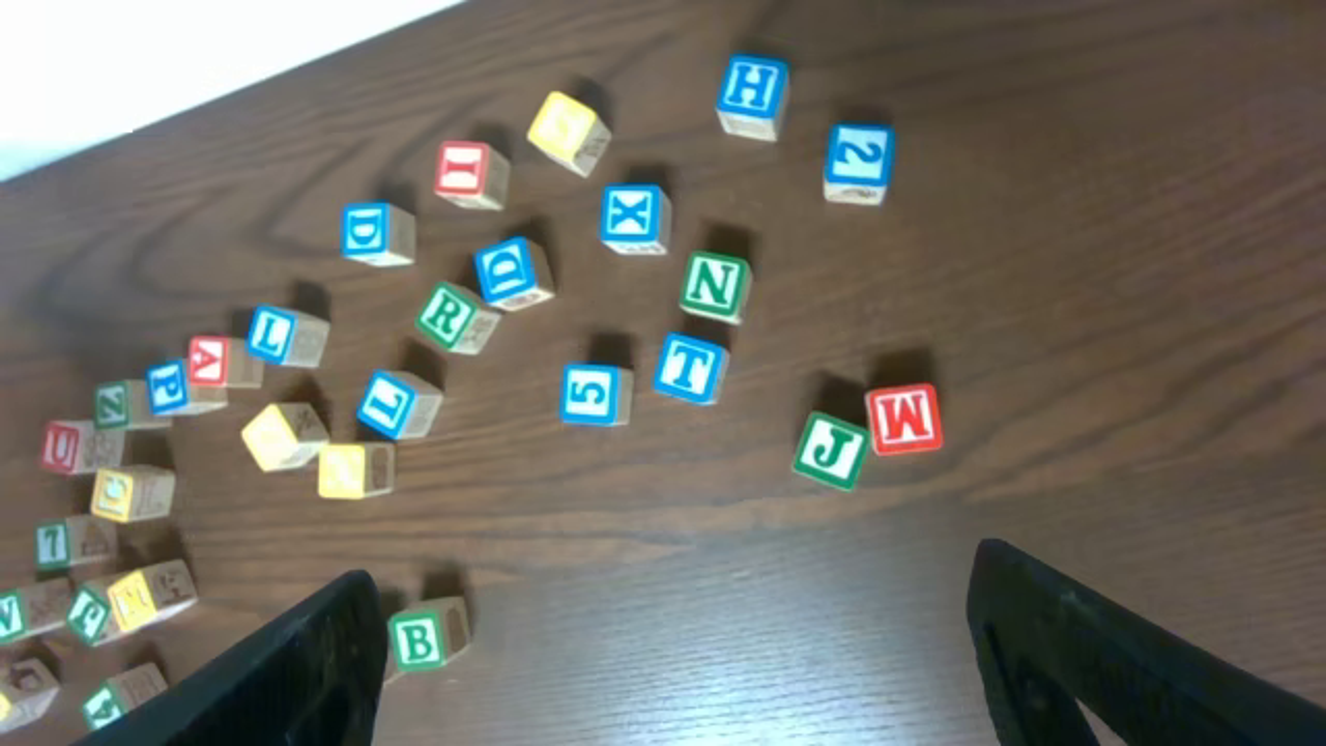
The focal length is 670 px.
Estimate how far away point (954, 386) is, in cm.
33.6
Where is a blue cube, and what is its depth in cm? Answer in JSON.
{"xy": [693, 359], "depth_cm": 33.8}
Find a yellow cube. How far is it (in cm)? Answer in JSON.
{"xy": [568, 133], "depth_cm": 36.1}
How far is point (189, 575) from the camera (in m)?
0.443
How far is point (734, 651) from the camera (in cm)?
35.5
